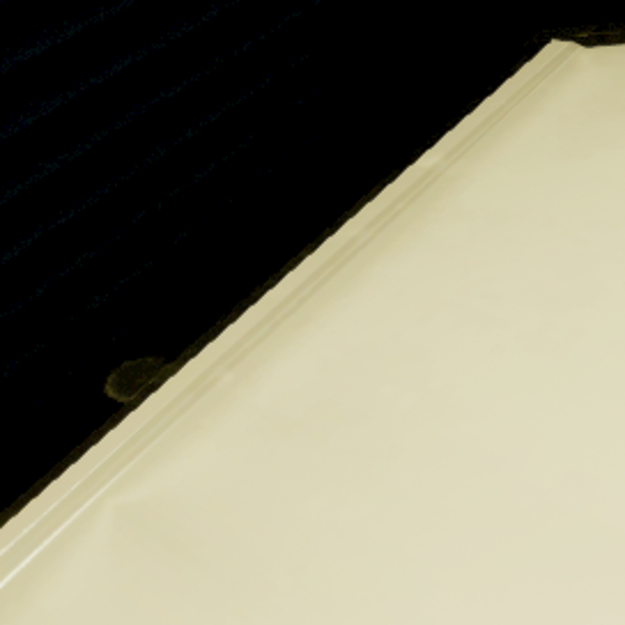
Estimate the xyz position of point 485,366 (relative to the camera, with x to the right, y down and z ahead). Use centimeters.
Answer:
(18, 6, 88)

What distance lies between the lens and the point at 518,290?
3.21ft

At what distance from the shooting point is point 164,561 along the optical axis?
743mm

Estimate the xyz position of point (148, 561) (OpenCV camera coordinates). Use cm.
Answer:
(-17, 26, 75)

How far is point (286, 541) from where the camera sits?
28.9 inches

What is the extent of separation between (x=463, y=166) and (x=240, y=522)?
769 mm

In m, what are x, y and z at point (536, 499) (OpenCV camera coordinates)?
(0.19, 0.17, 0.72)

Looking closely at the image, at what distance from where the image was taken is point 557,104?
139 cm

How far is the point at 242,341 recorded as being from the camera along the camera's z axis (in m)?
1.00

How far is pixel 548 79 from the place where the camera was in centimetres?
149

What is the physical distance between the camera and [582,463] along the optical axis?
742 mm

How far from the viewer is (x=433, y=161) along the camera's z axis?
130 cm

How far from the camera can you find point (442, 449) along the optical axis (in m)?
0.79
